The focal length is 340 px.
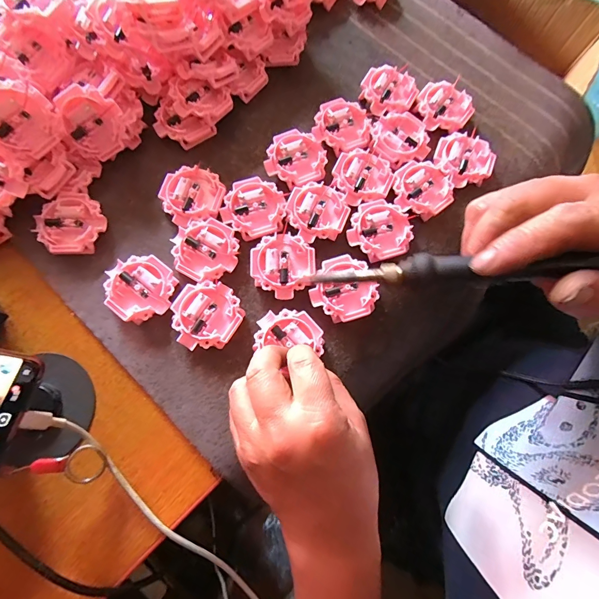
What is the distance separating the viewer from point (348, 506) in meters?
0.20

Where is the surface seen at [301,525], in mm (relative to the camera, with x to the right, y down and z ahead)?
(1, 134, 199)

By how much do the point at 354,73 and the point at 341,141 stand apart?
9.8 centimetres

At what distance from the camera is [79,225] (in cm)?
28.2

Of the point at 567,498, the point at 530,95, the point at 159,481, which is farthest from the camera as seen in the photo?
the point at 530,95

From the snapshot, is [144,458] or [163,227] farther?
[163,227]

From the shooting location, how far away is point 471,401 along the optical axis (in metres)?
0.37

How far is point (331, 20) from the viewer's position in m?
0.36

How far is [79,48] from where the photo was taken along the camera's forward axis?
281mm

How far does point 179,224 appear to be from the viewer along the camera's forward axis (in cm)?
28.6

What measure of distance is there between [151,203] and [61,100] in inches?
3.81

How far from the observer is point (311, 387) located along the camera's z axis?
19.9cm

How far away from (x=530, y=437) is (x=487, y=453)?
0.04 meters

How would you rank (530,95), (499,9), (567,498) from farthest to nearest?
(499,9) → (530,95) → (567,498)

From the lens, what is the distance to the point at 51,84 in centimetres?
28.5

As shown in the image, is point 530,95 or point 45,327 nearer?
point 45,327

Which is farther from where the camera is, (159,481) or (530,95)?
(530,95)

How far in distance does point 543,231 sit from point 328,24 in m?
0.34

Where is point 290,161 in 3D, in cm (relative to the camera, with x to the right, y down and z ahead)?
(-0.8, -12.2, 30.0)

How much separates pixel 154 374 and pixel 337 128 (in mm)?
268

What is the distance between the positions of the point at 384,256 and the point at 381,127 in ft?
0.43

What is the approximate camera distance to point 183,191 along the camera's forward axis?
287mm

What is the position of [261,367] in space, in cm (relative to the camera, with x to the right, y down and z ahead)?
(-2.4, 4.2, 21.1)
